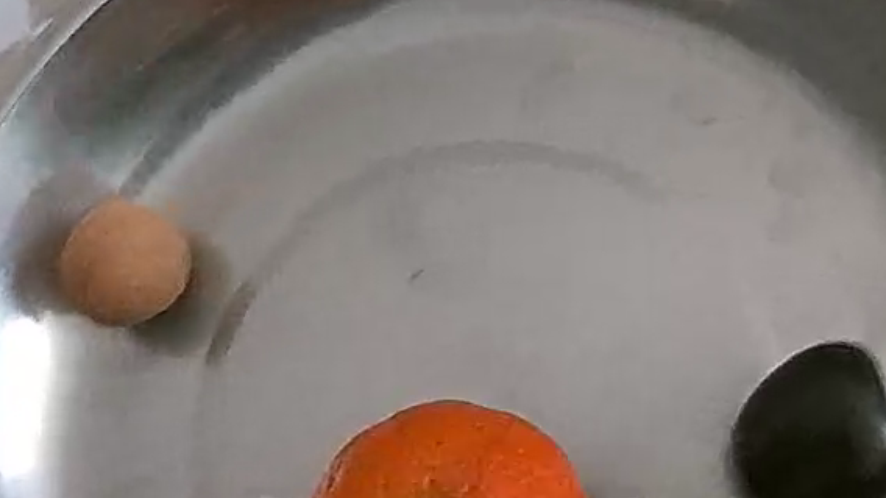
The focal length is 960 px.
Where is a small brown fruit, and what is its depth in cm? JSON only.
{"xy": [127, 258], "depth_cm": 18.2}
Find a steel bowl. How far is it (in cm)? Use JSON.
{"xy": [560, 117], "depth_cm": 18.9}
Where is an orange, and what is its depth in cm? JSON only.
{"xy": [473, 490], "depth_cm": 10.5}
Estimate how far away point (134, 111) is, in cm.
19.9
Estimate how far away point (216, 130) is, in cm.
20.4
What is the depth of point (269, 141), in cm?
20.3
